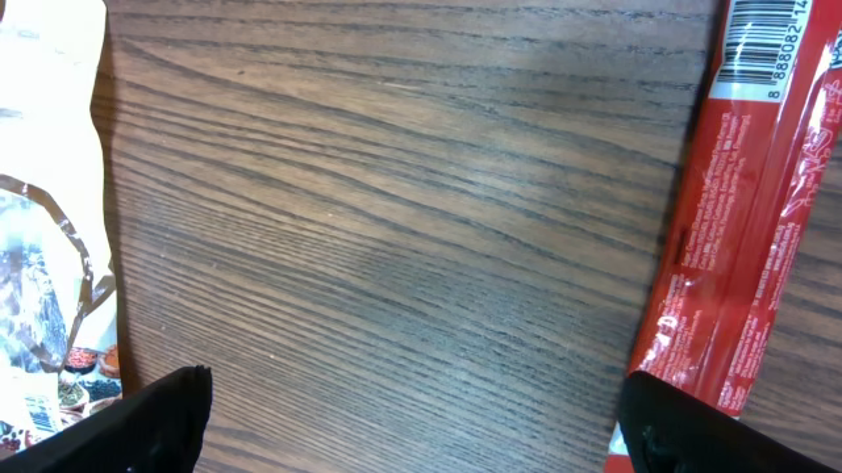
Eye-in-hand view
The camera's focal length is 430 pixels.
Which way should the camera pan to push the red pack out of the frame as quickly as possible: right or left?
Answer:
left
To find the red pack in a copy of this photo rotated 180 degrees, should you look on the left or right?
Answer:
left
